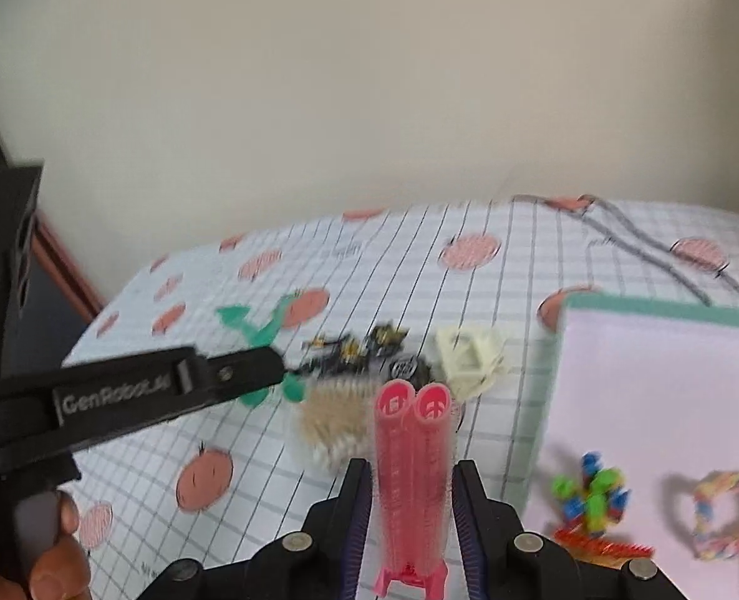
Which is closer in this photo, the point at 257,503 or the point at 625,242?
the point at 257,503

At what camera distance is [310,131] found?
57.0 cm

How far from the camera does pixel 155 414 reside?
8.2 cm

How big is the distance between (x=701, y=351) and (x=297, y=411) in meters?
0.307

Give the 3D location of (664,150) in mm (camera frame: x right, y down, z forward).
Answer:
(365, -218, 361)

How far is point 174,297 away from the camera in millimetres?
625

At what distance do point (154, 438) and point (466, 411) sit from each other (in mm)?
331

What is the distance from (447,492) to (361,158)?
21.31 inches

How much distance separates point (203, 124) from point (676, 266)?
2.502ft

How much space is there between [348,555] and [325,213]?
0.634m

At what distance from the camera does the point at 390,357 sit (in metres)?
0.320

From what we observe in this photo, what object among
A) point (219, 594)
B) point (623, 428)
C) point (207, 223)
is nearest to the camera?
point (219, 594)

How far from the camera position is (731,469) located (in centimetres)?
13.6

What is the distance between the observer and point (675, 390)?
19.3 cm

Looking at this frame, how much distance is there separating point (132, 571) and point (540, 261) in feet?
1.604

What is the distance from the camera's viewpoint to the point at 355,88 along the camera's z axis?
49.8cm

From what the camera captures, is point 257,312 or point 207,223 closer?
point 257,312

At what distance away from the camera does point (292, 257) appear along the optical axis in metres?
0.544

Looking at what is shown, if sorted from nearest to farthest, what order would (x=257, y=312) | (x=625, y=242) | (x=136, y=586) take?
(x=136, y=586)
(x=625, y=242)
(x=257, y=312)

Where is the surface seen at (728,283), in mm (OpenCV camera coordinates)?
(331, -36, 243)

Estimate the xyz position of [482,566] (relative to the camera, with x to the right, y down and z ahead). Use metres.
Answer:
(0.023, 0.055, 0.064)

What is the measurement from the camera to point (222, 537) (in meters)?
0.234

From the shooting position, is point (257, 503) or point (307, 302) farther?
point (307, 302)
